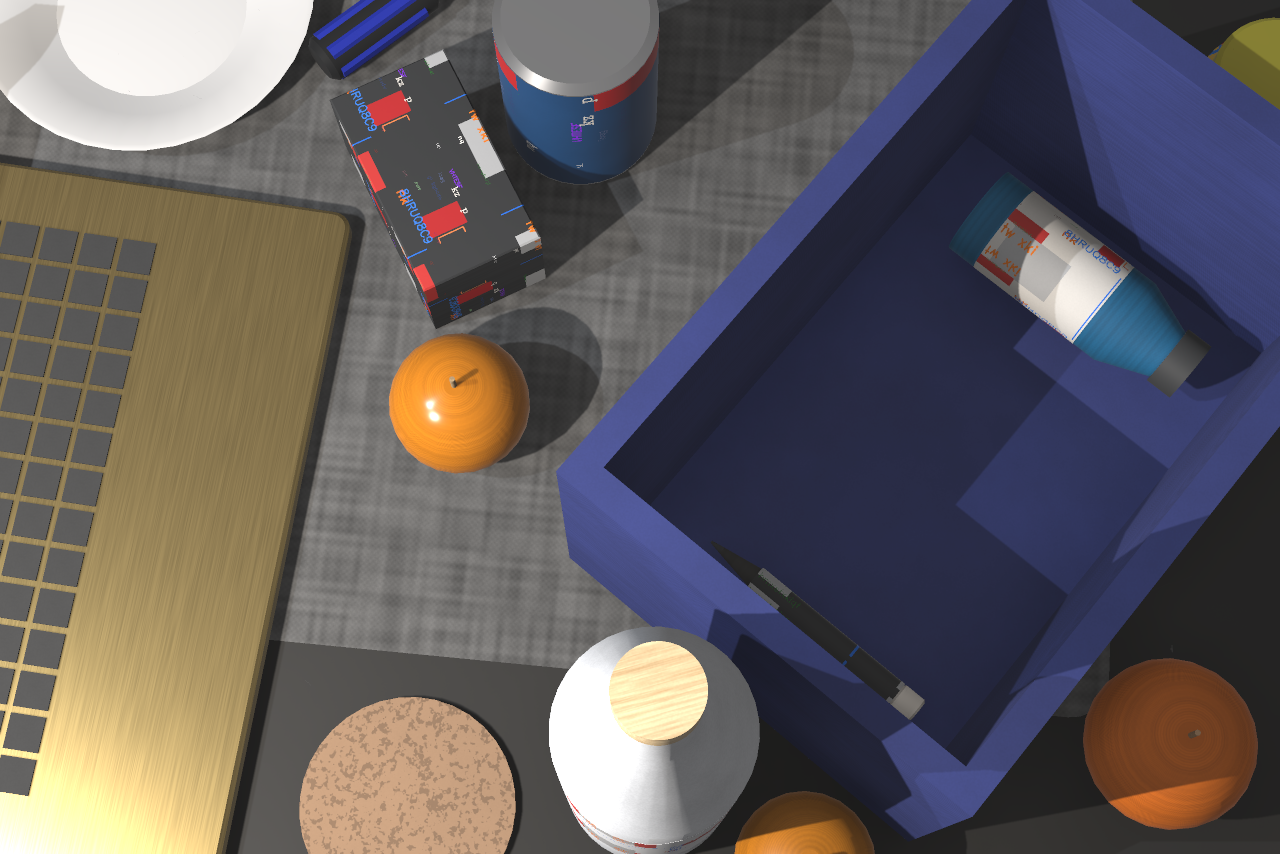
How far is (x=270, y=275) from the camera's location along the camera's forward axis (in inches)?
36.58

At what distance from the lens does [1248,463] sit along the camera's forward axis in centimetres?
74.4

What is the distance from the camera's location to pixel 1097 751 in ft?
2.754

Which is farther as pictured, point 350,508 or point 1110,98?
point 350,508

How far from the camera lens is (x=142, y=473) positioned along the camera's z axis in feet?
2.965

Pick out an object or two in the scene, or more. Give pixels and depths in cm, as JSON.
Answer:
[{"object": "box", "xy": [440, 188], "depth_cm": 89.3}, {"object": "marker", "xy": [825, 634], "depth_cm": 88.3}]

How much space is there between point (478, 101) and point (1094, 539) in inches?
14.39

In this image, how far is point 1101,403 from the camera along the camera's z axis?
3.031 ft

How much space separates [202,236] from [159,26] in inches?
4.65

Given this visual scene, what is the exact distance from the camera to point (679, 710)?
589 mm

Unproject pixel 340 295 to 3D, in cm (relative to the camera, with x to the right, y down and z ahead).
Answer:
(-14.4, -6.3, 93.9)

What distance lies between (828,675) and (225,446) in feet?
1.087

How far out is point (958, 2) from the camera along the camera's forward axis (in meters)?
0.981

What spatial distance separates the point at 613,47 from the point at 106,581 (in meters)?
0.333

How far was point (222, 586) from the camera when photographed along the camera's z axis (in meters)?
0.890

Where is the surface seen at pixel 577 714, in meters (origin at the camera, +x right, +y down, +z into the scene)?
(-0.022, 0.100, 0.678)

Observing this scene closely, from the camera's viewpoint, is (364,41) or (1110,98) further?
(364,41)
